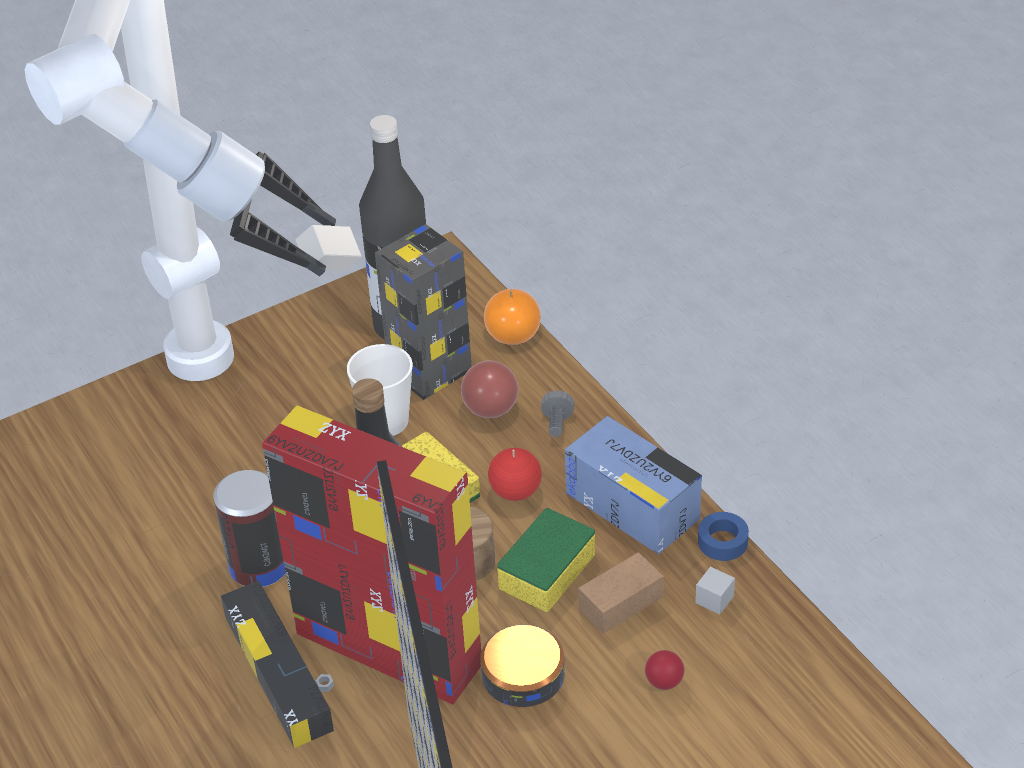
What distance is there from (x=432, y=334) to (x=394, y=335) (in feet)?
0.177

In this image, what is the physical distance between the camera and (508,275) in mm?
3710

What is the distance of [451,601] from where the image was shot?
1847mm

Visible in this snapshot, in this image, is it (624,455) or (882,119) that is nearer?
(624,455)

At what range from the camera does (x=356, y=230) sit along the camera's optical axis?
12.560 feet

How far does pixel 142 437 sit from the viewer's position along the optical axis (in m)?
2.237

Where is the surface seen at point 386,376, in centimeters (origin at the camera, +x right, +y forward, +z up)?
(-14.6, 223.0, 0.9)

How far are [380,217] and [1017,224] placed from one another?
193.2 centimetres

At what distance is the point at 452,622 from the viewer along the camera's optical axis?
186.7 centimetres

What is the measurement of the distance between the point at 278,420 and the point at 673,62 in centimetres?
219.0

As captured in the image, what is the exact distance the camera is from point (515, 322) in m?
2.284

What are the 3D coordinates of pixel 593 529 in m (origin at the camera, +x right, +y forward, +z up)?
(0.087, 2.051, -0.155)

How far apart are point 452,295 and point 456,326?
0.161 feet

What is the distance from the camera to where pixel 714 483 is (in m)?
3.292

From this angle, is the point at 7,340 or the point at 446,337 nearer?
the point at 446,337

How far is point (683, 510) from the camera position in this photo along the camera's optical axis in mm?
2069

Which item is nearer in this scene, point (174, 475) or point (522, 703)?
point (522, 703)
